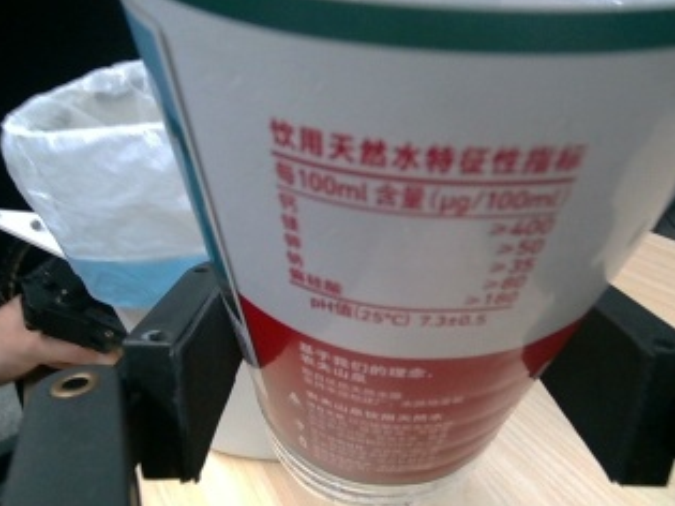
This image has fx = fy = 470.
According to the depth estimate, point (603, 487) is 10.9 in from the camera.
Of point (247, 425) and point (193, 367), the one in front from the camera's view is point (193, 367).
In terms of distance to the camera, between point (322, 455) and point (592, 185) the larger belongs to point (322, 455).
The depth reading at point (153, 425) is 2.8 in.
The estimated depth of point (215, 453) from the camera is 13.0 in.
